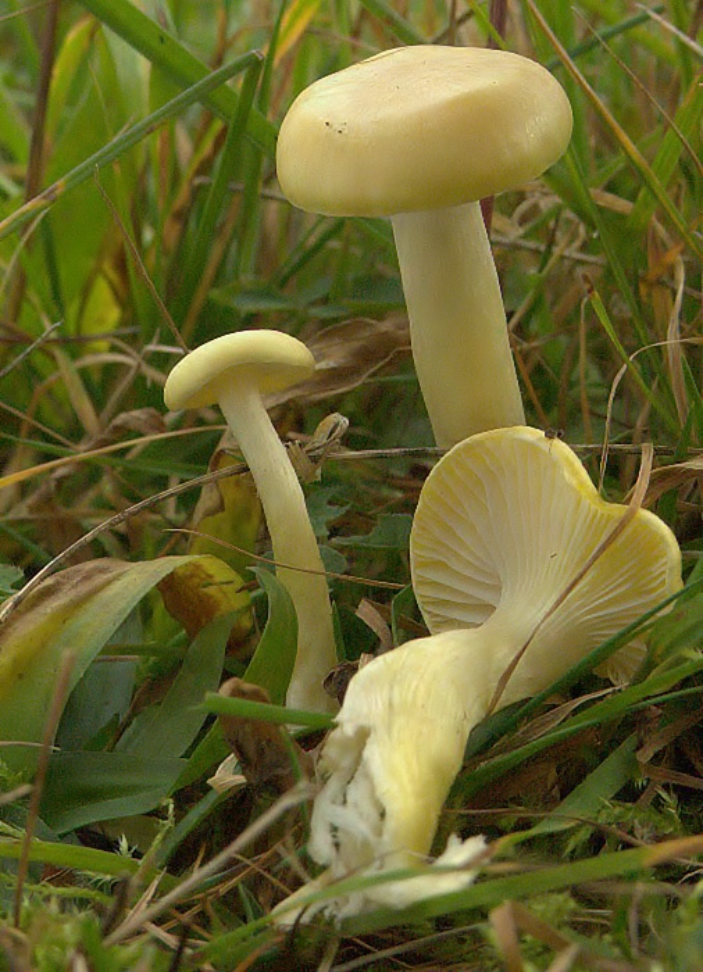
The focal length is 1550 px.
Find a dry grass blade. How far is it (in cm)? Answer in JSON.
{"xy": [42, 776], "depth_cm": 16.4}
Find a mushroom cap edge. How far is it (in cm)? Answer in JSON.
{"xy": [238, 361], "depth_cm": 20.1}
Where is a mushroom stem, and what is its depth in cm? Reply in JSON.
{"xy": [286, 542], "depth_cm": 21.3}
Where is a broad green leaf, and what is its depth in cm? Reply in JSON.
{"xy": [181, 699], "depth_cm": 20.6}
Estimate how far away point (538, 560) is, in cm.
20.0
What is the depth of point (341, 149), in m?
0.189
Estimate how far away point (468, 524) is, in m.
0.208
